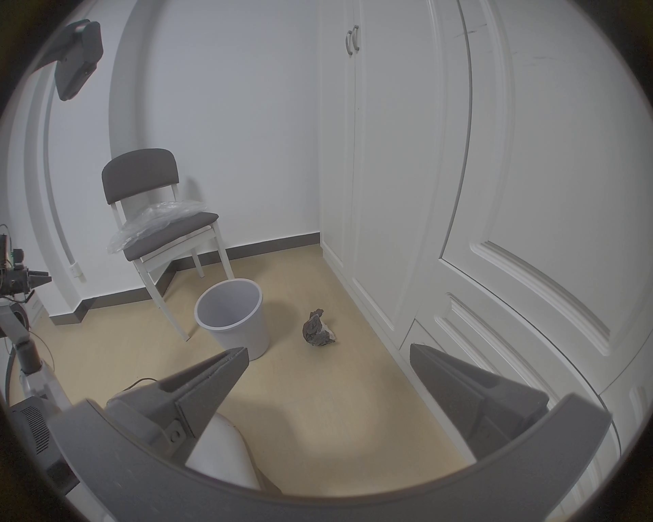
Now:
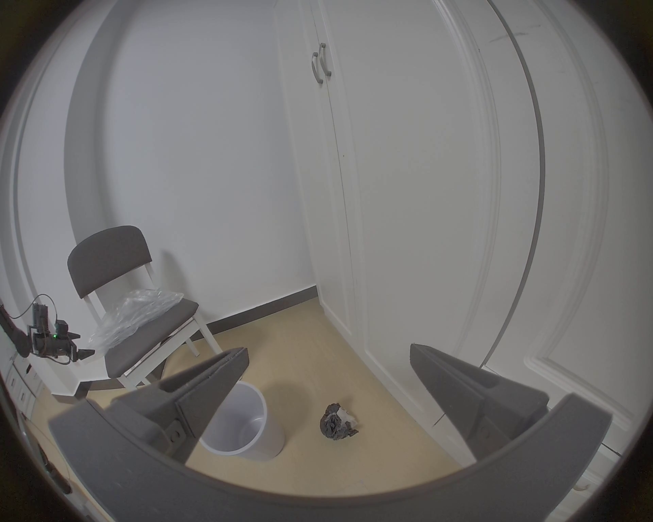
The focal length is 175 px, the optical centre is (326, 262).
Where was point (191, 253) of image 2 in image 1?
[214, 182]
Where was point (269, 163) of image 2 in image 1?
[297, 115]
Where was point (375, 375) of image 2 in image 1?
[358, 306]
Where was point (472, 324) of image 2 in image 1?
[431, 222]
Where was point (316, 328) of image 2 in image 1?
[313, 266]
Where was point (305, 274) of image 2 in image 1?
[312, 220]
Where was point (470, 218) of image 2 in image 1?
[430, 144]
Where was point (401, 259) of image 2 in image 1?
[387, 181]
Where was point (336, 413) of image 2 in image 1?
[319, 316]
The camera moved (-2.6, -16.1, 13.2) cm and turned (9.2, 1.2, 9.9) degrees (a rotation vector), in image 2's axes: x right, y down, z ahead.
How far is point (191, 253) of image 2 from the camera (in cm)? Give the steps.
In image 1: (214, 182)
Lens distortion: too large to triangulate
Depth by eye ≈ 79.7 cm
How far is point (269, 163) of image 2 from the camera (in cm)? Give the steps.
In image 1: (297, 115)
Lens distortion: too large to triangulate
Depth by eye ≈ 84.3 cm
